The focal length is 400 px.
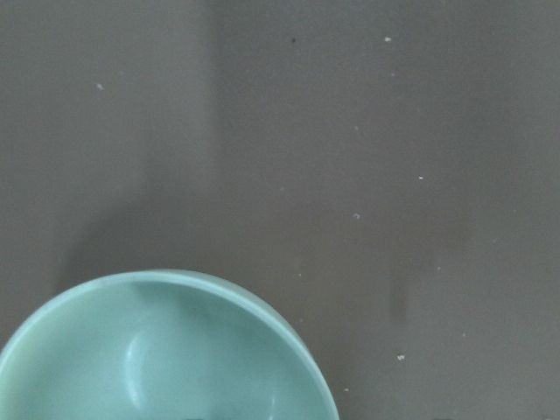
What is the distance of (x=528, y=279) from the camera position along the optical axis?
0.617ft

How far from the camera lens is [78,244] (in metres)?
0.200

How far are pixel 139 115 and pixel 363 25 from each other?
112 millimetres

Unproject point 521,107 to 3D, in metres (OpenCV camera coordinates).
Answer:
(0.108, -0.046, 0.181)

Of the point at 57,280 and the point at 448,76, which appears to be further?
the point at 57,280

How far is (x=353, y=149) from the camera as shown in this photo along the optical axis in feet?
0.616

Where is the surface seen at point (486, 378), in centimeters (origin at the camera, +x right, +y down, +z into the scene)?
(9.8, 8.2, 19.4)

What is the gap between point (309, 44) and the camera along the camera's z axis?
0.184 m

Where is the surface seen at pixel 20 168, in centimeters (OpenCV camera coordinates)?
(-12.8, -2.0, 19.8)

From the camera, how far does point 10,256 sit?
203 mm

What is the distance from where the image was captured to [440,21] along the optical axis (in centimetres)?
18.0

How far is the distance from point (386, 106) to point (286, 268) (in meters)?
0.089

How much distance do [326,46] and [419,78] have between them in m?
0.044

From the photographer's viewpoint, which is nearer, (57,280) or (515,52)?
(515,52)

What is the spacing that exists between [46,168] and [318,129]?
0.436 feet

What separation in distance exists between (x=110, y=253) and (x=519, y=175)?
0.197 meters

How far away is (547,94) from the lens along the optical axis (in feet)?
0.591

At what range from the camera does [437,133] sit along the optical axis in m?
0.185

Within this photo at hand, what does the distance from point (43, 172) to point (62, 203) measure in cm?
1.8

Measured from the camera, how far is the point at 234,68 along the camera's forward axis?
0.615 ft
